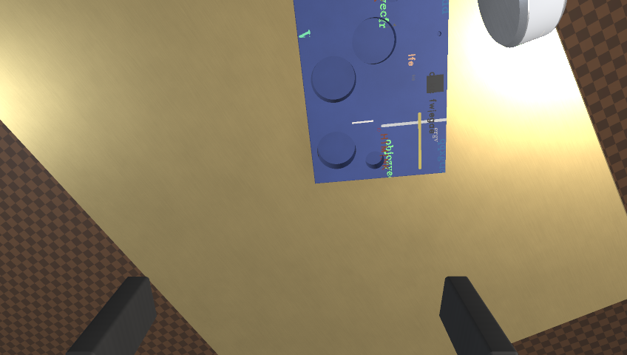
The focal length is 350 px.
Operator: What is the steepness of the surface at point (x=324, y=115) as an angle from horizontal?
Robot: 0 deg
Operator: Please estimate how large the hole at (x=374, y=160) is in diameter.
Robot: 1.9 cm
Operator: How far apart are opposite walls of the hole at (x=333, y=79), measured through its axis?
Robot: 4.3 cm
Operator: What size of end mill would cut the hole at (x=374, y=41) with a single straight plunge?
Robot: 4.0 cm
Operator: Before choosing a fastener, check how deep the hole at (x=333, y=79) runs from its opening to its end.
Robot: 2.2 cm
